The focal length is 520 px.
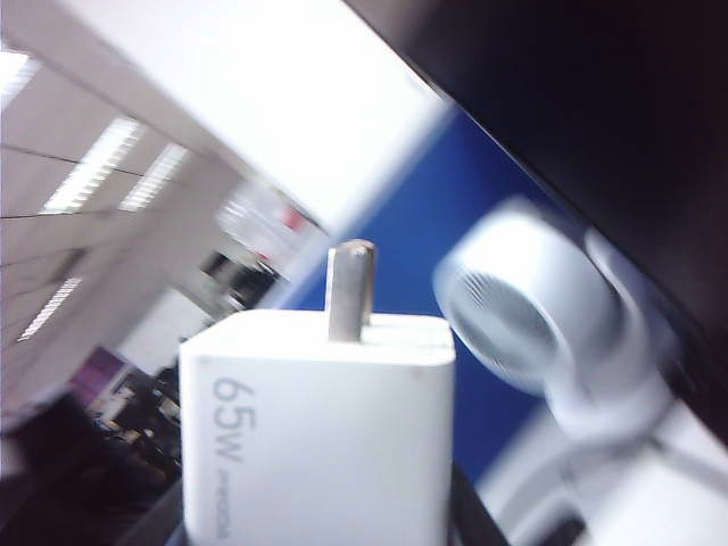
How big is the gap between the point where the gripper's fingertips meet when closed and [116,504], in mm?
235

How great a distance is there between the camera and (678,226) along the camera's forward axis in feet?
1.080

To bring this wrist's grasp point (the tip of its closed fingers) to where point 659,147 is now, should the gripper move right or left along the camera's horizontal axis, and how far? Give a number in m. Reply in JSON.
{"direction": "right", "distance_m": 0.159}

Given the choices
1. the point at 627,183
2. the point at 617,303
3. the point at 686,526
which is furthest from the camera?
the point at 617,303

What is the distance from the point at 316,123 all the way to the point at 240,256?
2846 millimetres

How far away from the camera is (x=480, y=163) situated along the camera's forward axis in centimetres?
79.2

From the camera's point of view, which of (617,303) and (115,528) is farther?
(617,303)

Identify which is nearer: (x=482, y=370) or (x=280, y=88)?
(x=482, y=370)

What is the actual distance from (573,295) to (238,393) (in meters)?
0.585

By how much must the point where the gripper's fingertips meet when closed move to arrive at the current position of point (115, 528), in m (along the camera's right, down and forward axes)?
(-0.118, 0.091, 0.163)

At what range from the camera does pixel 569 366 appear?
0.626 metres

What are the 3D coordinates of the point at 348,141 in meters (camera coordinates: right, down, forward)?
(-0.073, -0.432, 1.721)

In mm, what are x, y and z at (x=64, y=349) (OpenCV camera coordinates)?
(-2636, 676, 4477)

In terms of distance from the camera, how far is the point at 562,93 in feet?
0.912

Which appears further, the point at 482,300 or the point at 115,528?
the point at 482,300

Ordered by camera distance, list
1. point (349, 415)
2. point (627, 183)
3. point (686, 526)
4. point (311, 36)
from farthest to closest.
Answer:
point (311, 36) > point (686, 526) > point (627, 183) > point (349, 415)

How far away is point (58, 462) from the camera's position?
0.260 m

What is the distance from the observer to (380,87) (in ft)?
5.524

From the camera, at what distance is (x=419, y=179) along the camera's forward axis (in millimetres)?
769

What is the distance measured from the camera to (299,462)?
0.078 m

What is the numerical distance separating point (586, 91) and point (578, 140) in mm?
50

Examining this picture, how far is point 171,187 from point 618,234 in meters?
4.588

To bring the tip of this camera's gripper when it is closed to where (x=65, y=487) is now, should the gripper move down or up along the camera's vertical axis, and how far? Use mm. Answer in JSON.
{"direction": "down", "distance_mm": 71}

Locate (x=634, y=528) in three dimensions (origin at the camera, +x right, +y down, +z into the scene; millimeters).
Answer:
(275, 268, 540)

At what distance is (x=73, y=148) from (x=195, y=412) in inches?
156.48

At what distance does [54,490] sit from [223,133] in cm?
157.4

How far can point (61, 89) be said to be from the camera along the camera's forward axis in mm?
2942
